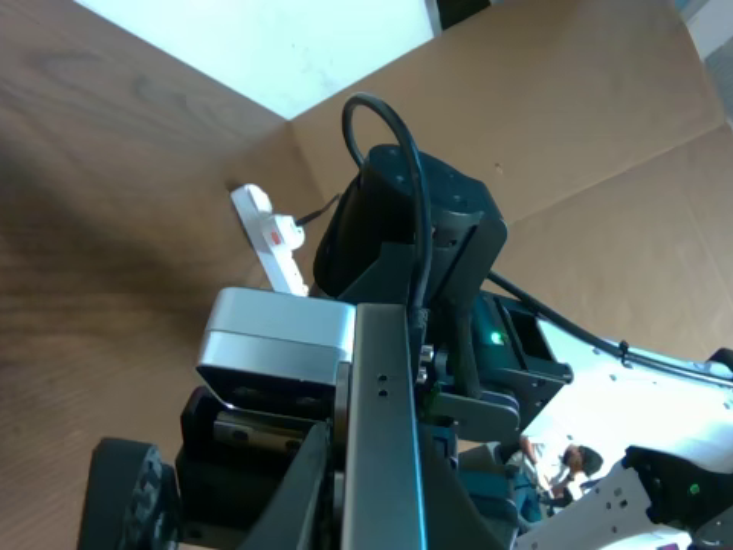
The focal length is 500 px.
Q: In this picture, how far from the camera is the spot at column 466, row 523?
(1) 60 mm (2) 33 mm (3) 191 mm (4) 107 mm
A: (1)
Q: How much is the distance from the spot at column 417, row 136 to the spot at column 625, row 83?
(1) 611 mm (2) 912 mm (3) 1360 mm (4) 410 mm
A: (4)
Q: the spot at column 400, row 414 vs the spot at column 625, row 83, which is further away
(1) the spot at column 400, row 414 (2) the spot at column 625, row 83
A: (2)
Q: Between the spot at column 400, row 414 and the spot at column 701, row 262, how far is it?
(1) 1050 mm (2) 550 mm
A: (1)
Q: camera to the spot at column 701, row 262 longer than camera to the spot at column 376, row 300?
(1) No (2) Yes
A: (2)
Q: Where along the depth axis is the spot at column 417, row 136, counting from the camera?
(1) 1042 mm (2) 698 mm
A: (1)
Q: how about the spot at column 307, row 92, is it farther than 700 mm from the camera
(1) Yes (2) No
A: (1)
Q: The spot at column 376, row 300 and the spot at column 466, row 523: distance?
(1) 82 mm (2) 155 mm
A: (2)
